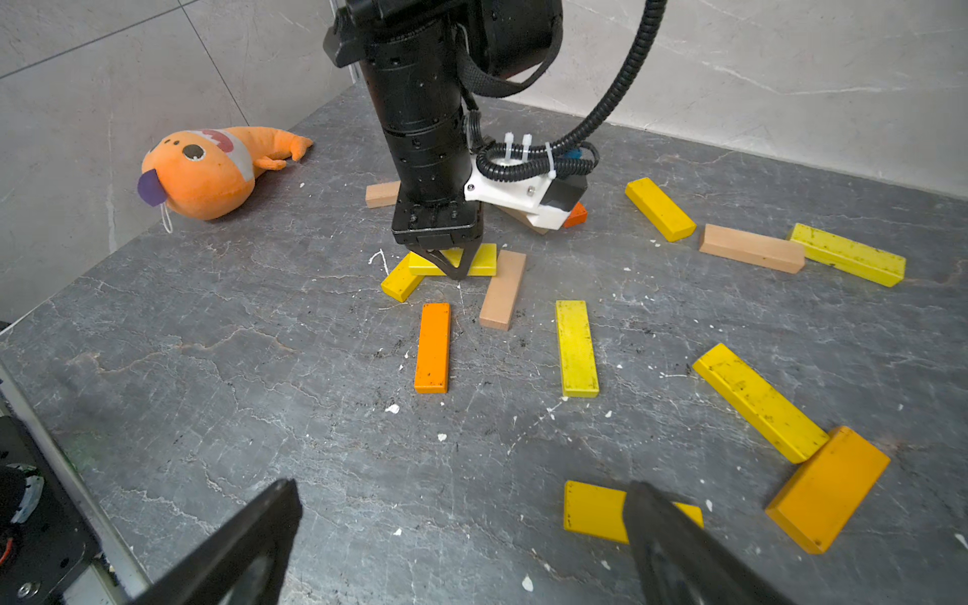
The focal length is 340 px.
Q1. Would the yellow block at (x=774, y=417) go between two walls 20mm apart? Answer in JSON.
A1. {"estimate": false}

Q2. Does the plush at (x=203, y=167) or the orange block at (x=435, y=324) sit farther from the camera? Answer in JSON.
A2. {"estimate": "plush"}

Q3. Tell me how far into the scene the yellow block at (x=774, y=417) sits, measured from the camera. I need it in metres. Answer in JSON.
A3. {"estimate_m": 0.264}

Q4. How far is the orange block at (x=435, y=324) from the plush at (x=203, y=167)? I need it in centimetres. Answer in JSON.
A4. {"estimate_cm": 35.7}

